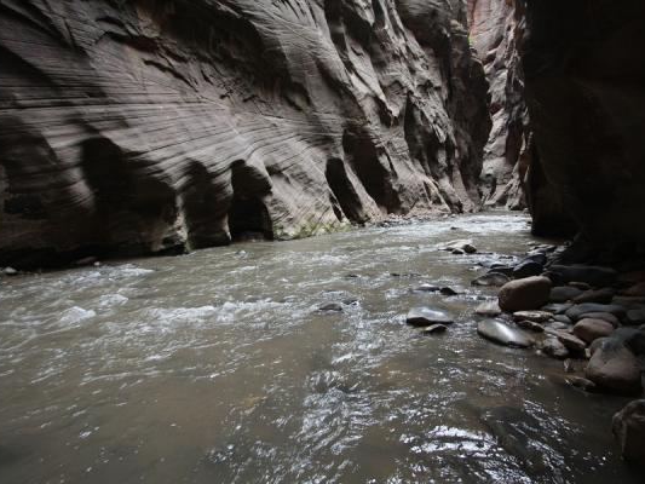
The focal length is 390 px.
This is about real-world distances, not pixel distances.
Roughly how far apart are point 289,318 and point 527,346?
1.71m

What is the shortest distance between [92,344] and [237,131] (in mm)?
7610

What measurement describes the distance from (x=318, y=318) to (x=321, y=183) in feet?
30.4

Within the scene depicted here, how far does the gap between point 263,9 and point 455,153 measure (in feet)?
63.2

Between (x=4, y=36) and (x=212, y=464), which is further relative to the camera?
(x=4, y=36)

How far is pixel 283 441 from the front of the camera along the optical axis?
1585mm

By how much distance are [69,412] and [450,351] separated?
2059mm

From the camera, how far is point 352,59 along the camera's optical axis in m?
16.0

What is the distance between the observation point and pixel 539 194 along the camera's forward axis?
7323 millimetres

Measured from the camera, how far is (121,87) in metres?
7.04

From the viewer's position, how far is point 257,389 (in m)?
2.02

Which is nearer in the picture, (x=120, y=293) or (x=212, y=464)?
(x=212, y=464)

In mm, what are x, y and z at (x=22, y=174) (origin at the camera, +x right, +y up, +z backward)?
(-4388, 982, -5759)

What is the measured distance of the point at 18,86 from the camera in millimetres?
5760

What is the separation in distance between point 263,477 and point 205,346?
1389mm

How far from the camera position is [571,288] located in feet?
11.1

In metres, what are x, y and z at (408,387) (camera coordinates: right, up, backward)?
(0.44, -0.74, -1.98)

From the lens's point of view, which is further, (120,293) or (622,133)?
(120,293)

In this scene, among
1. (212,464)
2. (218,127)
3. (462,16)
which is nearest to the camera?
(212,464)

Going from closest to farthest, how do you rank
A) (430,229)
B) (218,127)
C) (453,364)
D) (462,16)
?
(453,364) → (218,127) → (430,229) → (462,16)

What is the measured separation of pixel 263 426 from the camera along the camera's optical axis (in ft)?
5.55

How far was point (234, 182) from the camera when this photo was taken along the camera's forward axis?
30.4 ft

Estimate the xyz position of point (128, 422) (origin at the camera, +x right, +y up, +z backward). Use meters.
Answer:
(-0.85, -0.80, -1.73)
